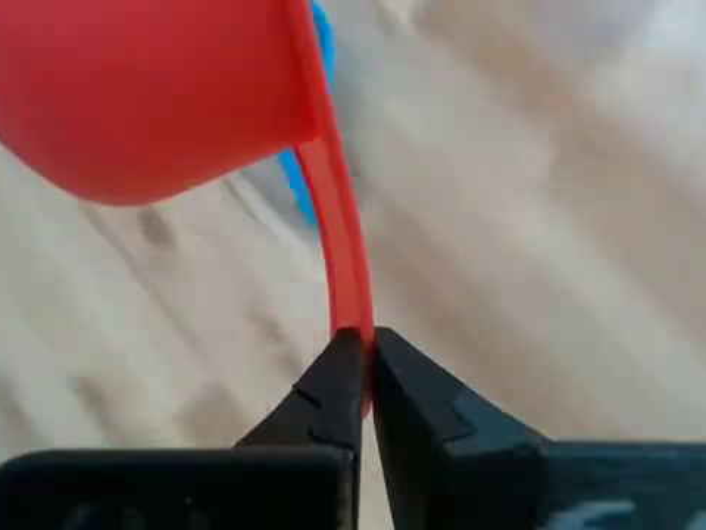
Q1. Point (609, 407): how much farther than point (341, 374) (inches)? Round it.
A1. about 6 inches

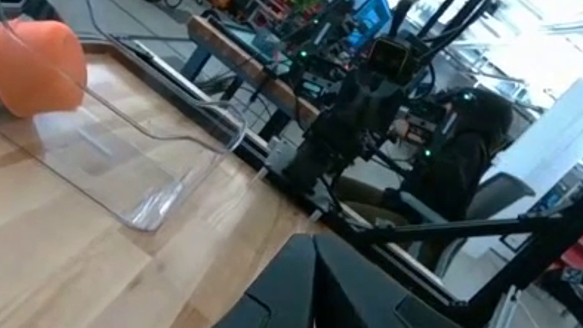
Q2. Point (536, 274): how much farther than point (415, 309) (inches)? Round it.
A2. about 27 inches

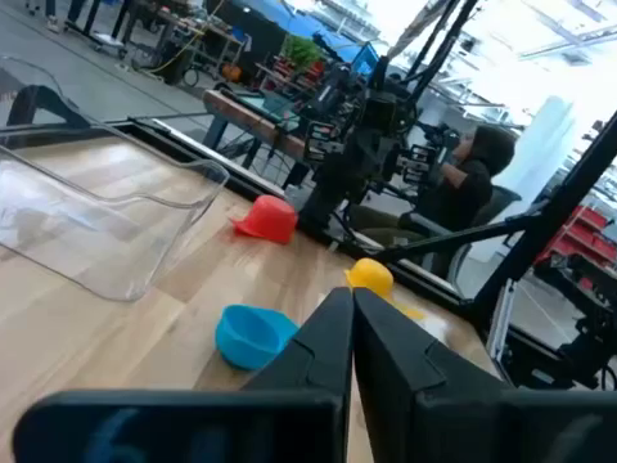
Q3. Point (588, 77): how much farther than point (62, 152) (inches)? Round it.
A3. about 151 inches

